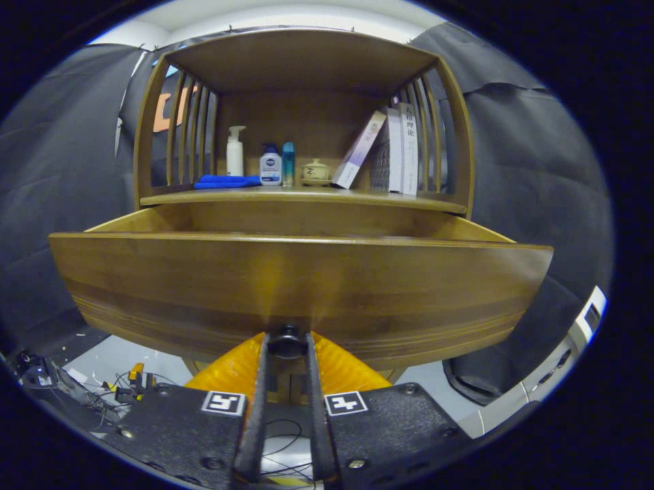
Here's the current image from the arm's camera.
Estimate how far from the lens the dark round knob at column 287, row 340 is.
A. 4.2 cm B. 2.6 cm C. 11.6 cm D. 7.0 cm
C.

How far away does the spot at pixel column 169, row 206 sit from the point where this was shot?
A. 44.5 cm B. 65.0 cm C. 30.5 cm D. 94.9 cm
C.

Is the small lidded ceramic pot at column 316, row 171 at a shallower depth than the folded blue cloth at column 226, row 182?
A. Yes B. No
B.

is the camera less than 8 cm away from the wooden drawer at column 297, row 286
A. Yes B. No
B.

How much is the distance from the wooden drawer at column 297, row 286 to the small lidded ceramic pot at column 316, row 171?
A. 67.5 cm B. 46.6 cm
B.

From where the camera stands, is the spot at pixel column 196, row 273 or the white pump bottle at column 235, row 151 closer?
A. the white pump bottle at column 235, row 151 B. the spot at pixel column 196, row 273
B.

